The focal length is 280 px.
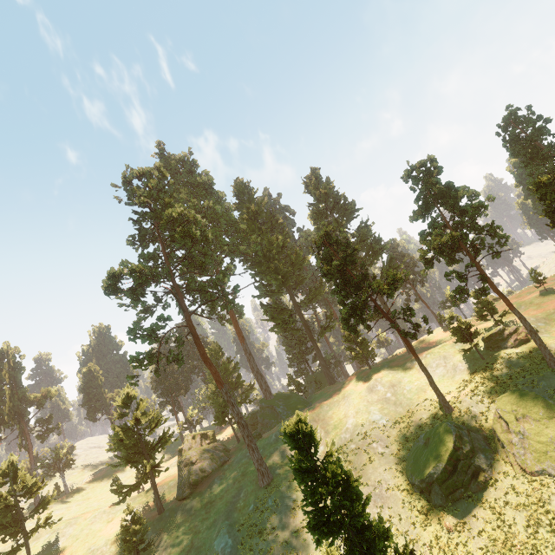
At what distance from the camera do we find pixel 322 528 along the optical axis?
14117mm

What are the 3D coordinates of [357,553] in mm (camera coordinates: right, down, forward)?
(3887, 13382, 13445)

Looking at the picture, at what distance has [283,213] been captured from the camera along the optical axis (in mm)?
74750

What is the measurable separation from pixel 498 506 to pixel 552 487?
382 cm

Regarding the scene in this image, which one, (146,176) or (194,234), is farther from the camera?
(146,176)

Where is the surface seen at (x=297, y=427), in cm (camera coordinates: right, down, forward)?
(116, 850, 1577)

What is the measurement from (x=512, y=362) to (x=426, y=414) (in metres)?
10.4

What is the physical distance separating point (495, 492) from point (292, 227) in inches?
2605

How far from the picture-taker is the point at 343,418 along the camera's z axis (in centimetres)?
3741

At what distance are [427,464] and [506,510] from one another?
5304mm

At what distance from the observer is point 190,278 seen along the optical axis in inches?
1677

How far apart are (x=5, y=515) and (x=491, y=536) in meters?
52.0

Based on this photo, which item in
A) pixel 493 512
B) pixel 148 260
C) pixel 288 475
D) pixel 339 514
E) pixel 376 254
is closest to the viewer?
pixel 339 514

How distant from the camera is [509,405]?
2262 centimetres

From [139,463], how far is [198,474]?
310 inches

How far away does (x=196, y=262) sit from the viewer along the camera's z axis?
41406 mm

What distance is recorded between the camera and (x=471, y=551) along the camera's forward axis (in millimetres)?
19188

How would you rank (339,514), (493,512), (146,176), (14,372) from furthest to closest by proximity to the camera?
(14,372), (146,176), (493,512), (339,514)

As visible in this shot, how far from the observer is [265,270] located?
57.6 meters

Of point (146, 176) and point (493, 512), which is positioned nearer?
point (493, 512)

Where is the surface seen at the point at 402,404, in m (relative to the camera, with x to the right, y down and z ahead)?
(15.58, 15.79, 34.50)

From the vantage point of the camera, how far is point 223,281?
3862cm

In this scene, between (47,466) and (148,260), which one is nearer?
(148,260)
